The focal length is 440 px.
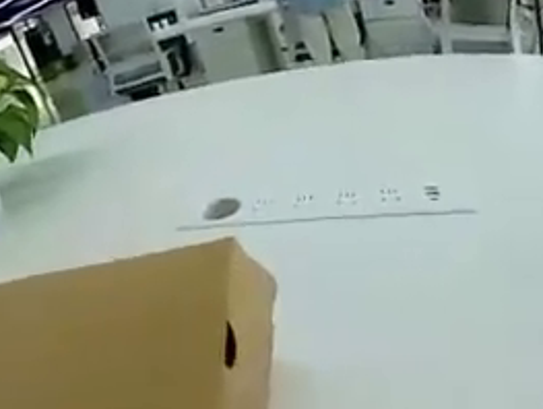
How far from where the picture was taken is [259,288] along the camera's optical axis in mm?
217

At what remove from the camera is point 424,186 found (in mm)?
412

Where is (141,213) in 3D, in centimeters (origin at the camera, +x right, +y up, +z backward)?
(-14.8, -0.9, -48.2)

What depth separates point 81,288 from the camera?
0.663 ft

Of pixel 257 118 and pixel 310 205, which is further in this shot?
pixel 257 118

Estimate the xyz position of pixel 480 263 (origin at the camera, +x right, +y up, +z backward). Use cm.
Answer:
(16.2, -3.6, -30.5)

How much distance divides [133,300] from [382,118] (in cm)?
48.0

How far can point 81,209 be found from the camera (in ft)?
1.743

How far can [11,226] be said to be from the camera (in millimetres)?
552

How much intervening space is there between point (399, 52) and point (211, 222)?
8.516 feet

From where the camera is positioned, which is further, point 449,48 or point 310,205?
point 449,48

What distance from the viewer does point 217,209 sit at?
0.449 meters

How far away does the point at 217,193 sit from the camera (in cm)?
48.3

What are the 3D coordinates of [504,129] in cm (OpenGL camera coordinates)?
(30.4, 10.6, -49.7)

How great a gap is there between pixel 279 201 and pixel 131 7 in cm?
538.4

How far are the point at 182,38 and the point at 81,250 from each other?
10.692 ft

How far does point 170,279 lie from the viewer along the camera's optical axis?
0.197 metres

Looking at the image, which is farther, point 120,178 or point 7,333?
point 120,178

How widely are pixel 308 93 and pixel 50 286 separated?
0.611 meters

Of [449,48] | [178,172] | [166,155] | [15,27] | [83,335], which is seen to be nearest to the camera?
[83,335]

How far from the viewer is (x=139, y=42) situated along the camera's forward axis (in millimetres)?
2973

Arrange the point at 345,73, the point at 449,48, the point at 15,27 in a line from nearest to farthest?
the point at 345,73 → the point at 449,48 → the point at 15,27

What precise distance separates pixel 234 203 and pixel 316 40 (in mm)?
2367
